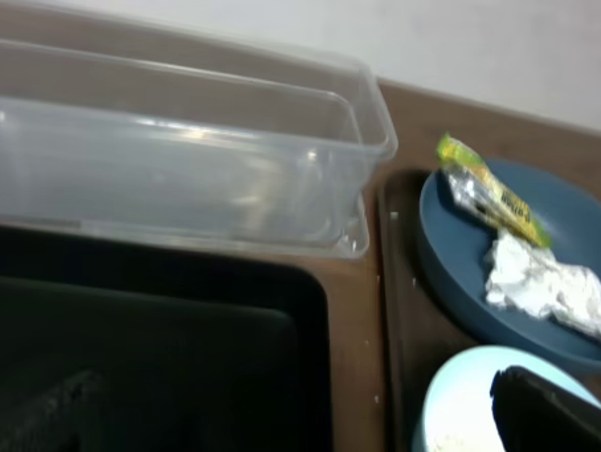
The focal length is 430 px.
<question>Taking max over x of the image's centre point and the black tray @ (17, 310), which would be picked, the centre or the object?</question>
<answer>the centre</answer>
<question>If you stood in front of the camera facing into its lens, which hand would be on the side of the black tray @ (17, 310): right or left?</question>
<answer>right</answer>
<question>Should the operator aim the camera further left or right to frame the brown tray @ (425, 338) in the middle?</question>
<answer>right</answer>
